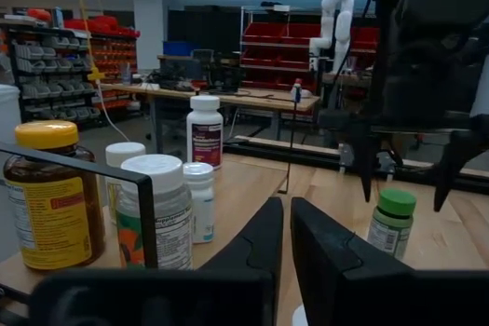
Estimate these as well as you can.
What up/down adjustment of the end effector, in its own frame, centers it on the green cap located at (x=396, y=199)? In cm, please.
Down: 11.5 cm.
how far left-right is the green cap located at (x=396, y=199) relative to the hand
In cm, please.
Right: 15.3 cm.
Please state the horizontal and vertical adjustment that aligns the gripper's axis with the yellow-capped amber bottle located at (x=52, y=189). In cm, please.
Left: 19.3 cm, then down: 5.6 cm.
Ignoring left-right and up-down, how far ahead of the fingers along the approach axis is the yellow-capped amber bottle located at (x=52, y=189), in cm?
13.8 cm.
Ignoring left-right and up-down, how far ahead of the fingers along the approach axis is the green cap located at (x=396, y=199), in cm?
23.4 cm.
